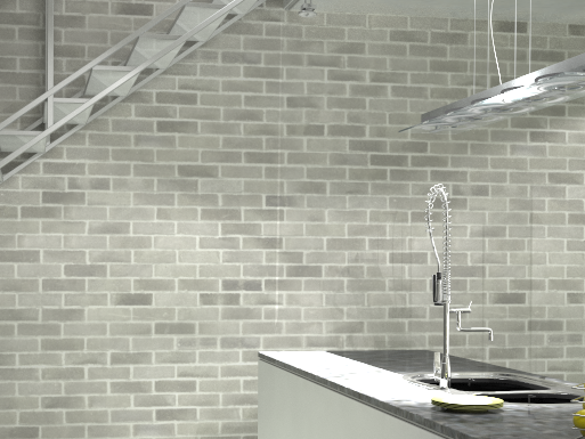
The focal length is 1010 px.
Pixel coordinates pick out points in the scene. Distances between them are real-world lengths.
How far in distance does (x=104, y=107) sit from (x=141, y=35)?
852 millimetres

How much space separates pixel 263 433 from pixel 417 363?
880mm

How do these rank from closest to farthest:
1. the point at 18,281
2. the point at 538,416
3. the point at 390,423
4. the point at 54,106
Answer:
the point at 538,416 → the point at 390,423 → the point at 54,106 → the point at 18,281

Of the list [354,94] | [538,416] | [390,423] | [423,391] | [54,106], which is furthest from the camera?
[354,94]

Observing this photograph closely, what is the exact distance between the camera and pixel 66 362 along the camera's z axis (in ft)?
19.4

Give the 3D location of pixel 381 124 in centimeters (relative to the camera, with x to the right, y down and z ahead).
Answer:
(55, -59, 648)

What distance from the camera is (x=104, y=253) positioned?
5996 mm

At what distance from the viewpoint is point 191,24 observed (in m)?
5.70

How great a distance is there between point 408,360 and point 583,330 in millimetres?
2483

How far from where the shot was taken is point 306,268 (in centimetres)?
631

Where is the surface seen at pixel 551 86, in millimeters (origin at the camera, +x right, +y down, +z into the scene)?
(880, -453, 3568)

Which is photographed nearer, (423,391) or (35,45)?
(423,391)

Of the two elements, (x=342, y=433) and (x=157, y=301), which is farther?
(x=157, y=301)

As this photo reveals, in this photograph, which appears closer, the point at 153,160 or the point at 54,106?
the point at 54,106

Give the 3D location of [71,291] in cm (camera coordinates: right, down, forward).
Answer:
(-132, 43, 594)

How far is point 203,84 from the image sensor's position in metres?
6.20

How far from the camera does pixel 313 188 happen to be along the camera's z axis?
20.8 ft

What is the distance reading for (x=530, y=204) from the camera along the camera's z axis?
264 inches

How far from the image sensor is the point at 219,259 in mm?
6174

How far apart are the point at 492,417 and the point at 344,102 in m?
3.68

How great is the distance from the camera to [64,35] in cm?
599

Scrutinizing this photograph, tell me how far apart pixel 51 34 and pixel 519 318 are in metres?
3.49

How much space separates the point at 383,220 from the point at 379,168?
0.33 m
